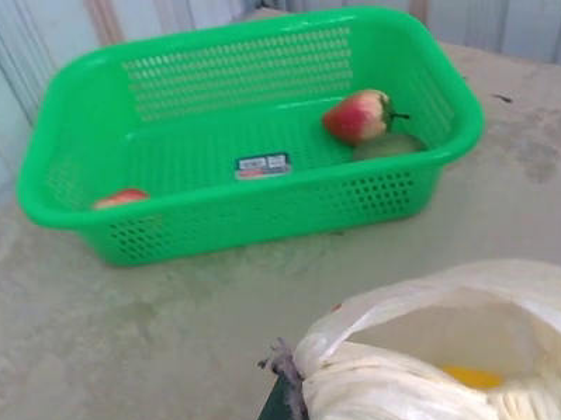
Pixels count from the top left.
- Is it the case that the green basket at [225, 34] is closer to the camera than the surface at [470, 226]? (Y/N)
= N
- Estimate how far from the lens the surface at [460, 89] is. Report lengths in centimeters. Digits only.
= 45.7
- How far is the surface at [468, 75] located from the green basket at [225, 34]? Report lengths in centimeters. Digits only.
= 29.2
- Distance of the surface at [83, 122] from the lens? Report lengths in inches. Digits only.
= 21.6
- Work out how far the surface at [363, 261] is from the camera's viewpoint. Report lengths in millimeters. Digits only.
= 461
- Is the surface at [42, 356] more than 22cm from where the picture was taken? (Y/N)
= Y
